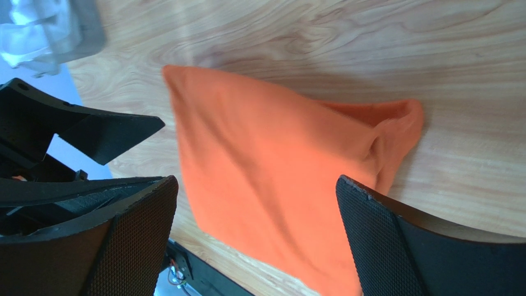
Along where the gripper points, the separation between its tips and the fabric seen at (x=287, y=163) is 44 millimetres.
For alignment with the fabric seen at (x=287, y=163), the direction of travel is right.
